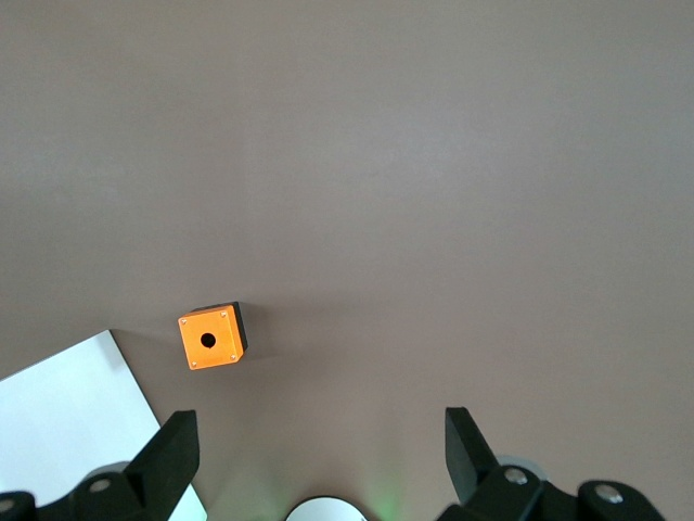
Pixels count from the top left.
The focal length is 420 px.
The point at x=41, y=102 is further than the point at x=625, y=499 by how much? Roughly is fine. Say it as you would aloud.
Five hundred twenty-six millimetres.
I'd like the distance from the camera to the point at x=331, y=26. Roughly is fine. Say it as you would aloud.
Six hundred millimetres.
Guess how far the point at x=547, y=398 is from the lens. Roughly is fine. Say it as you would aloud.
Six hundred sixty-six millimetres.
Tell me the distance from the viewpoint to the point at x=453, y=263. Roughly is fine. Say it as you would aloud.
Six hundred forty-one millimetres.
